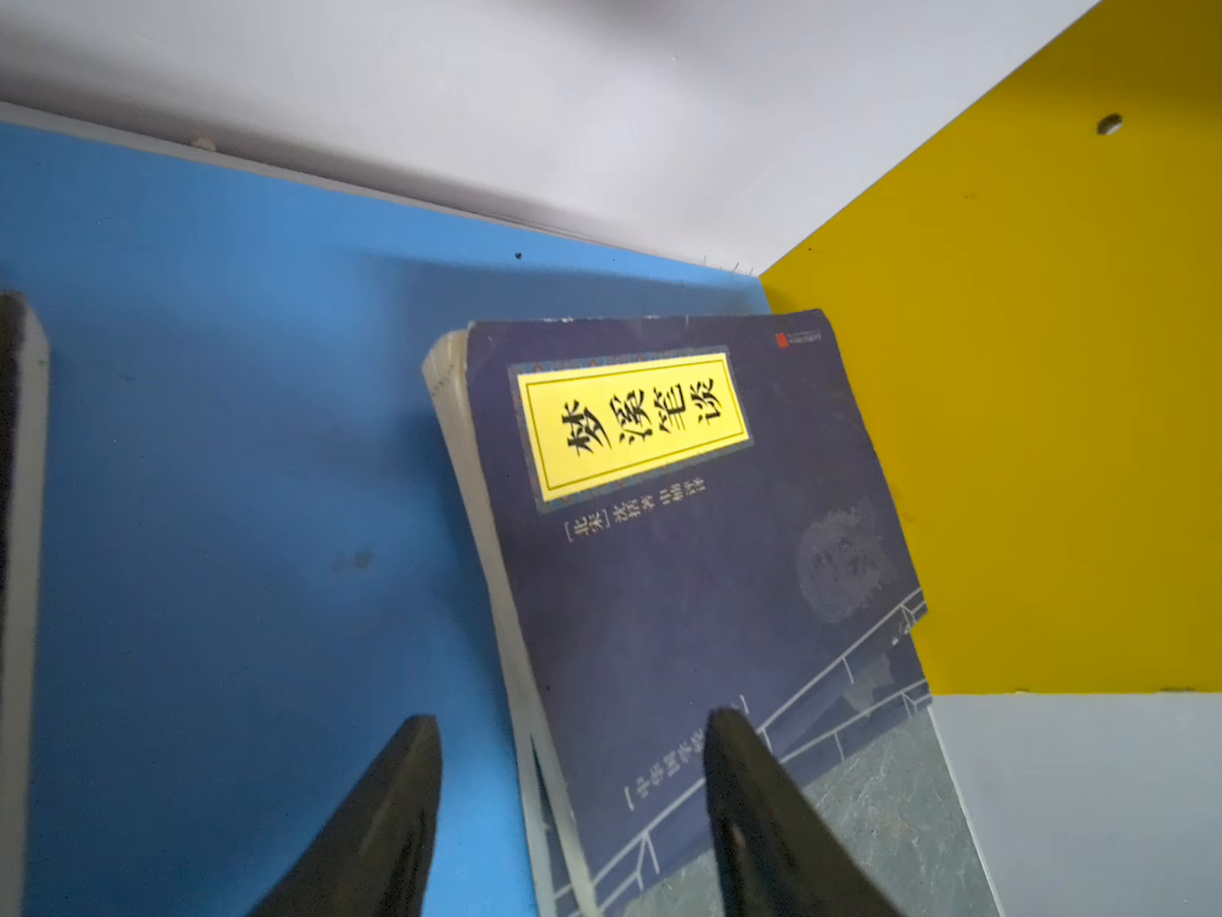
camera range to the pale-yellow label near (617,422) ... 0.144 m
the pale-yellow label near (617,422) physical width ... 0.030 m
